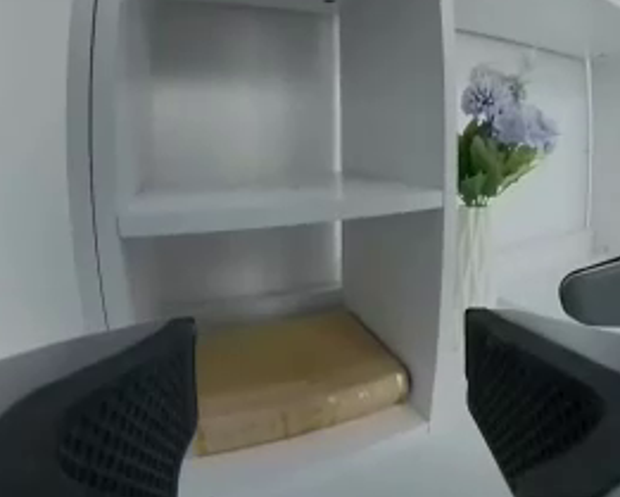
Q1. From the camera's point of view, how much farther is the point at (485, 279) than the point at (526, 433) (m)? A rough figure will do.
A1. Roughly 0.38 metres

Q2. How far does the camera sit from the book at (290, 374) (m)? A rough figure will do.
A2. Roughly 0.39 metres

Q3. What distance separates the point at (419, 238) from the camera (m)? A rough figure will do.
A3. Roughly 0.34 metres

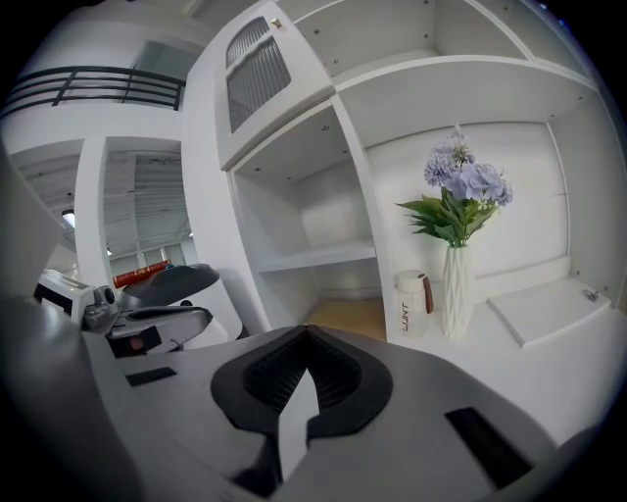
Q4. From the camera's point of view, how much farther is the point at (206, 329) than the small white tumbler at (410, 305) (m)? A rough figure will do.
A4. Roughly 0.22 metres

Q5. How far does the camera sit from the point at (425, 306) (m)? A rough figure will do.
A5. Roughly 0.26 metres

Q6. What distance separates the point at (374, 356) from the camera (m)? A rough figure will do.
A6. Roughly 0.06 metres

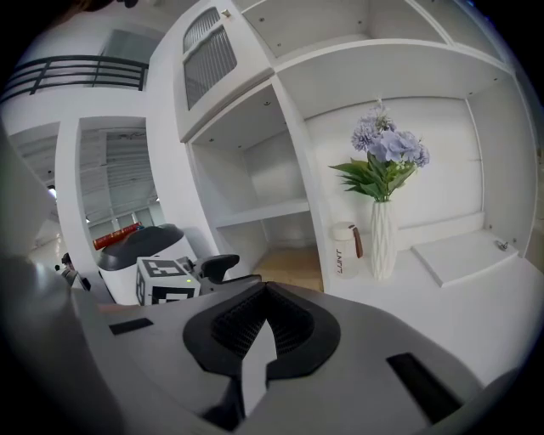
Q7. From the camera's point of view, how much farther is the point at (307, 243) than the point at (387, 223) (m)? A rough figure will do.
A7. Roughly 0.25 metres

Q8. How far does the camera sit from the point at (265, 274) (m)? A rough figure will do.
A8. Roughly 0.38 metres

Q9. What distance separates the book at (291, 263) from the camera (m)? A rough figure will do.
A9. Roughly 0.39 metres

